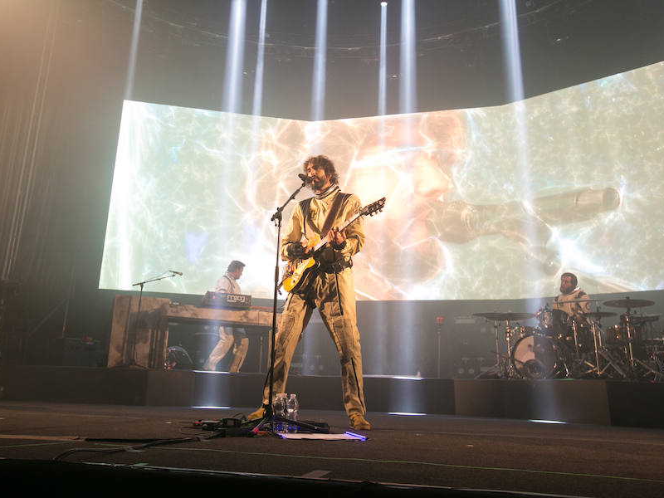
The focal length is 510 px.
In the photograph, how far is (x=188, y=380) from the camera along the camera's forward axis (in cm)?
609

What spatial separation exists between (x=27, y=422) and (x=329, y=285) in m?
2.21

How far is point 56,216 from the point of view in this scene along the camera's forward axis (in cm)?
902

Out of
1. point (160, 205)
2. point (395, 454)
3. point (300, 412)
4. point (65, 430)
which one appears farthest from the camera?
point (160, 205)

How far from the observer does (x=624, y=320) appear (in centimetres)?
667

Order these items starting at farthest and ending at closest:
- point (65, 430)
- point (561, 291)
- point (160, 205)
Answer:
1. point (160, 205)
2. point (561, 291)
3. point (65, 430)

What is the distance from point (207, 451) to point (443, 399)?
4.59 metres

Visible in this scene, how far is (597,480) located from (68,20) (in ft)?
33.5

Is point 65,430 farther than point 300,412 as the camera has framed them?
No

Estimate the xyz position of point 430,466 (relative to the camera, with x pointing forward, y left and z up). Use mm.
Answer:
(1930, -368, -818)

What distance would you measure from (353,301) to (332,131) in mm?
6730

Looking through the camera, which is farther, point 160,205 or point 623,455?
point 160,205

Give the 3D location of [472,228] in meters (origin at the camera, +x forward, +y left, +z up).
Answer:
(9.08, -2.47, 0.36)

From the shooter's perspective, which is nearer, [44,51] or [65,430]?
[65,430]

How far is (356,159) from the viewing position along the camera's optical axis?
9.68 m

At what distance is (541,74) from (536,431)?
7.43m

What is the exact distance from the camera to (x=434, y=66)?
10.2 meters

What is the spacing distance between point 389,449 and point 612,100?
25.8 feet

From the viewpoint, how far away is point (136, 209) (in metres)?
9.11

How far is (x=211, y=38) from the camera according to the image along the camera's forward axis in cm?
1002

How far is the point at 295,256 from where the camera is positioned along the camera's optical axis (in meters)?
3.76

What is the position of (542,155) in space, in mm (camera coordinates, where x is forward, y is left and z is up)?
(8708, -3533, 1570)

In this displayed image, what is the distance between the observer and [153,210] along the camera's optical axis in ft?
30.1
